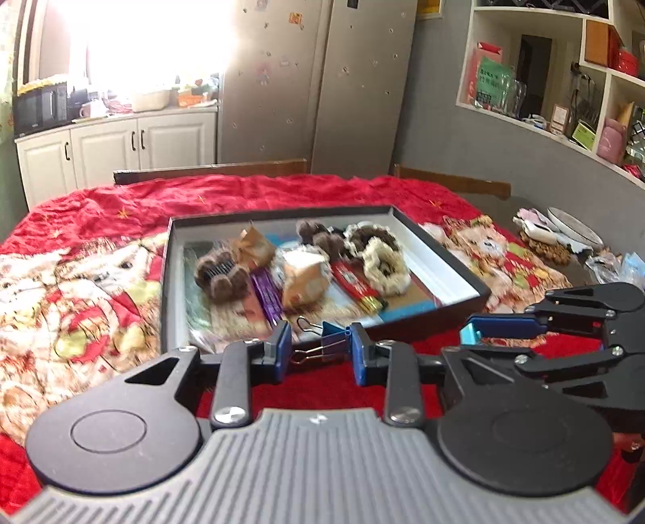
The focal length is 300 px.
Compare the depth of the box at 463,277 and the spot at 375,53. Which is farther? The spot at 375,53.
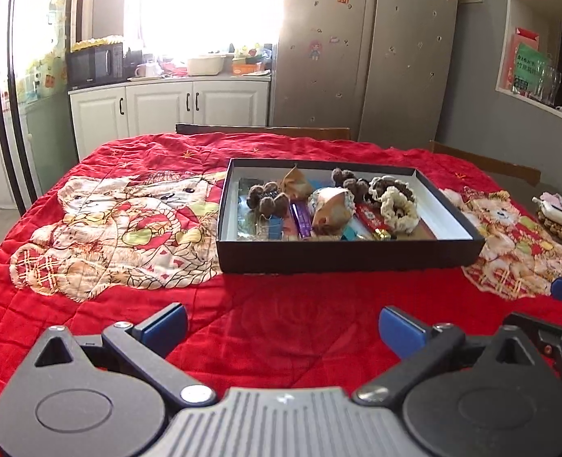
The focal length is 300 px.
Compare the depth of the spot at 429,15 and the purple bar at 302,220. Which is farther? The spot at 429,15.
